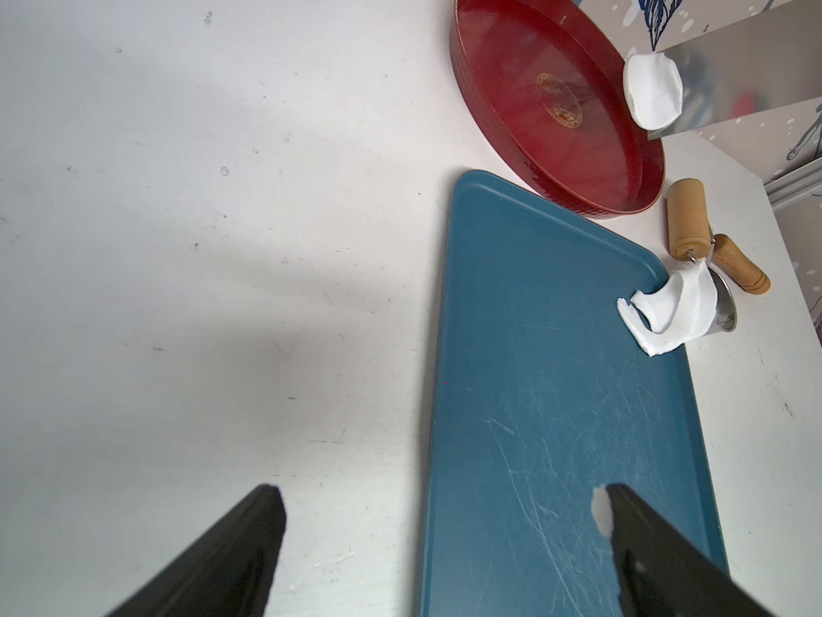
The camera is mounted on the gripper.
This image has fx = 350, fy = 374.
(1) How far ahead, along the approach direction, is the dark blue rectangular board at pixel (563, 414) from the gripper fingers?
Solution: Approximately 128mm.
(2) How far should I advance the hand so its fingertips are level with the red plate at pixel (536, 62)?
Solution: Approximately 415mm.
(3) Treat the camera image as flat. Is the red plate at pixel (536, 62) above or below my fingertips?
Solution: Above.
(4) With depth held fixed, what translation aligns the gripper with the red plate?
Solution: Right 106mm, up 138mm.
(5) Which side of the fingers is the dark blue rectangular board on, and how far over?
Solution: Right 86mm.
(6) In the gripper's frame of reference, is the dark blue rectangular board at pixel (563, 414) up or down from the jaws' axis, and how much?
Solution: Down 95mm.
